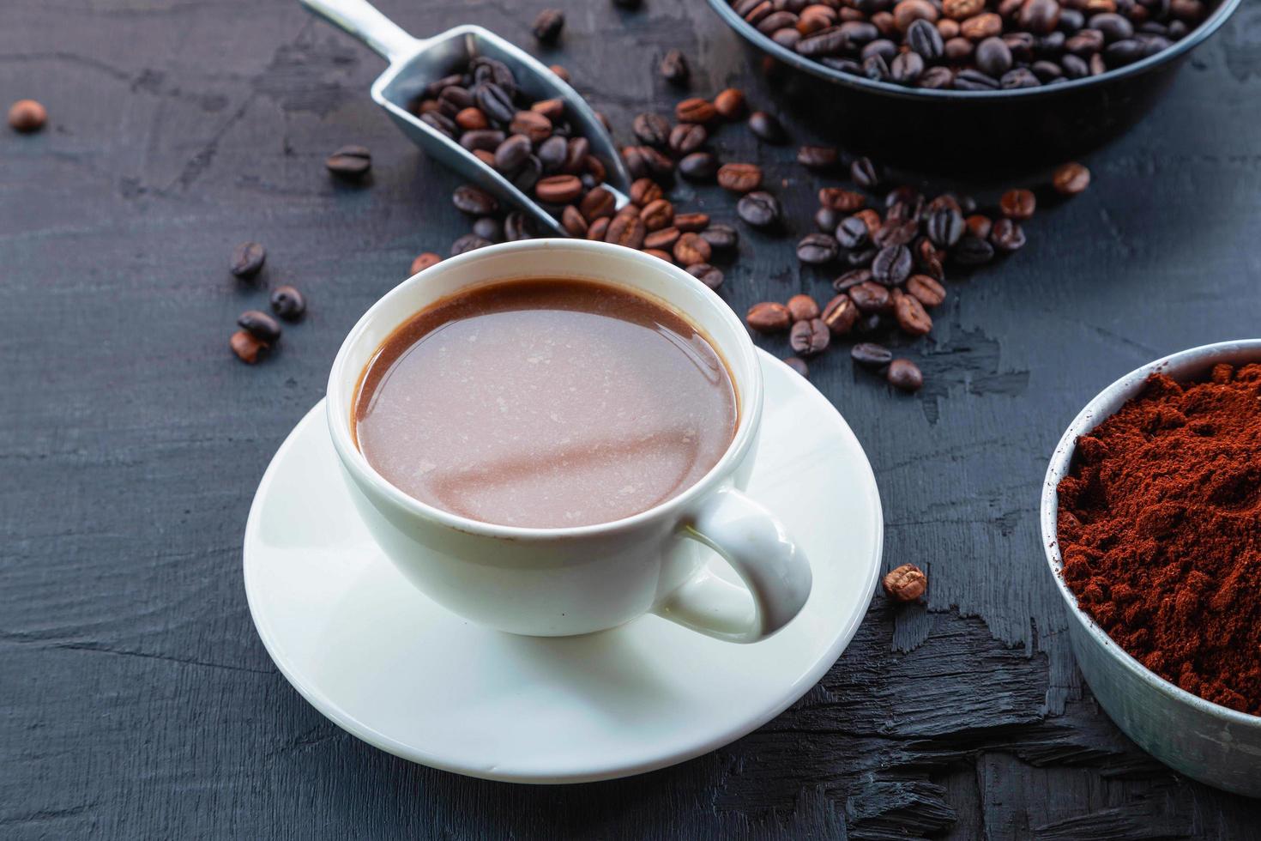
Query: For this photo, is the cup handle at (751, 564) or the surface at (854, 334) closer to the camera?
Result: The cup handle at (751, 564).
Query: Camera distance of the white saucer (inches)?
Result: 16.7 inches.
Query: Distance between the cup handle at (751, 564) and the white coffee cup at (599, 550) please
Report lengths in inches.
Result: 1.2 inches.
Query: how far the white saucer at (552, 681) from the surface at (1217, 317)
Report lengths in inches.
Result: 9.6 inches.
Query: What distance is there between the surface at (728, 395) and the surface at (854, 334) (inches)?
Result: 4.9 inches.
Query: Which lies at the greater depth: the surface at (1217, 317) or the white coffee cup?
Result: The surface at (1217, 317).
Query: Which of the two, the surface at (728, 395) or the surface at (47, 224), is further from the camera?
Result: The surface at (47, 224).
